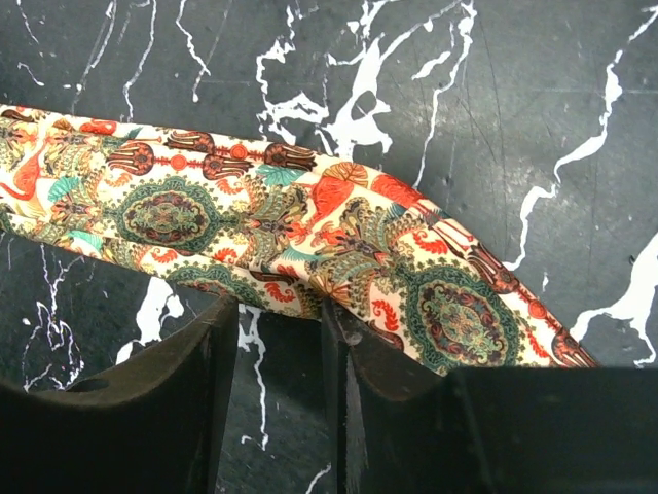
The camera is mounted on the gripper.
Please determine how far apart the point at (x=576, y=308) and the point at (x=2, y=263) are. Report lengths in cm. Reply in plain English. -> A string stretched from the point at (x=576, y=308) to the point at (x=2, y=263) would measure 21.8 cm.
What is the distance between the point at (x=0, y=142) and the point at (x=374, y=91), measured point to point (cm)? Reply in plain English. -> Taking depth into account, the point at (x=0, y=142) and the point at (x=374, y=91) are 13.9 cm apart.
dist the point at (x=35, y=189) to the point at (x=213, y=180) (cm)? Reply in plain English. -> The estimated distance from the point at (x=213, y=180) to the point at (x=35, y=189) is 7.3 cm.
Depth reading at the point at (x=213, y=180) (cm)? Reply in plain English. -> Judging by eye, the point at (x=213, y=180) is 14.2 cm from the camera.
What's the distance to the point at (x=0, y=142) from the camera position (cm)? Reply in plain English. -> The photo places the point at (x=0, y=142) at a depth of 15.9 cm.
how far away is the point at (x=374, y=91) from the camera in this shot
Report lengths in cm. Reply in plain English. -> The point at (x=374, y=91) is at a depth of 14.0 cm.
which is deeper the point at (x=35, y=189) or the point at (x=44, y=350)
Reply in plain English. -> In this photo, of the point at (x=35, y=189) and the point at (x=44, y=350), the more distant one is the point at (x=44, y=350).
